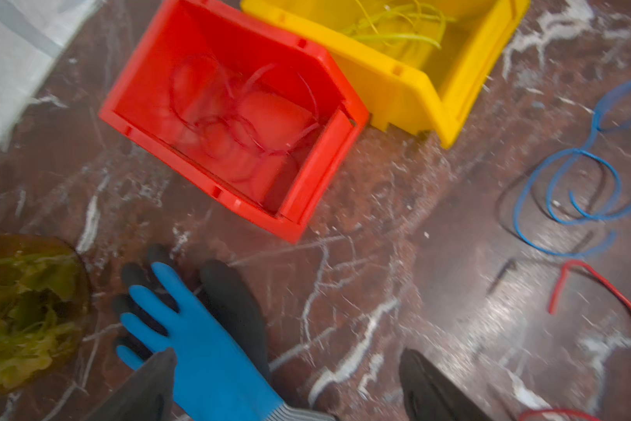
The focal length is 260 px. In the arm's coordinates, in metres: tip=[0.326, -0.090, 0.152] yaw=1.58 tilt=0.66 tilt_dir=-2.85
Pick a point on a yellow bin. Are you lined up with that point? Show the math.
Yellow bin: pixel (417, 84)
Where the gripper would land if lowered straight down: (320, 303)
Error right in the image ≈ 0.071 m
Error up in the image ≈ 0.136 m
Image right, in the arm's axes = (cos(yaw), sin(yaw)) = (cos(1.58), sin(1.58)) = (-0.009, 1.000)
Image up, in the arm's axes = (-sin(yaw), cos(yaw)) = (-1.000, -0.009)
Move = error right × image right + error up × image up = 0.071 × (-0.009, 1.000) + 0.136 × (-1.000, -0.009) = (-0.137, 0.070) m
New position = tip + move = (0.326, -0.090) + (-0.137, 0.070) = (0.189, -0.020) m
Distance to move = √((-0.137)² + 0.070²) = 0.154 m
Lined up (within 0.02 m)? 0.154 ≥ 0.02, so no
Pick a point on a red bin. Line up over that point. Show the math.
Red bin: pixel (230, 96)
Where the gripper would land if lowered straight down: (320, 303)
Error right in the image ≈ -0.086 m
Error up in the image ≈ 0.194 m
Image right, in the arm's axes = (cos(yaw), sin(yaw)) = (cos(1.58), sin(1.58)) = (-0.009, 1.000)
Image up, in the arm's axes = (-sin(yaw), cos(yaw)) = (-1.000, -0.009)
Move = error right × image right + error up × image up = -0.086 × (-0.009, 1.000) + 0.194 × (-1.000, -0.009) = (-0.193, -0.088) m
New position = tip + move = (0.326, -0.090) + (-0.193, -0.088) = (0.133, -0.178) m
Distance to move = √((-0.193)² + (-0.088)²) = 0.212 m
Lined up before the move (within 0.02 m)? 0.212 ≥ 0.02, so no
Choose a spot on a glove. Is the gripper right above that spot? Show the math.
Glove: pixel (223, 393)
Where the gripper would land if lowered straight down: (320, 303)
Error right in the image ≈ -0.077 m
Error up in the image ≈ -0.063 m
Image right, in the arm's axes = (cos(yaw), sin(yaw)) = (cos(1.58), sin(1.58)) = (-0.009, 1.000)
Image up, in the arm's axes = (-sin(yaw), cos(yaw)) = (-1.000, -0.009)
Move = error right × image right + error up × image up = -0.077 × (-0.009, 1.000) + (-0.063) × (-1.000, -0.009) = (0.064, -0.076) m
New position = tip + move = (0.326, -0.090) + (0.064, -0.076) = (0.390, -0.166) m
Distance to move = √(0.064² + (-0.076)²) = 0.099 m
Lined up (within 0.02 m)? 0.099 ≥ 0.02, so no
